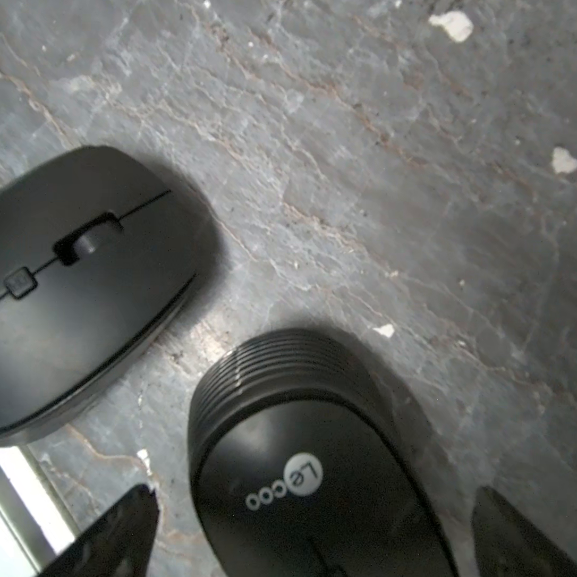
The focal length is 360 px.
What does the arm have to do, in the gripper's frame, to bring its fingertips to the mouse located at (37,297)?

Left: 75 mm / up: 46 mm / forward: 21 mm

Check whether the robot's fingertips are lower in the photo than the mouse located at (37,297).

Yes

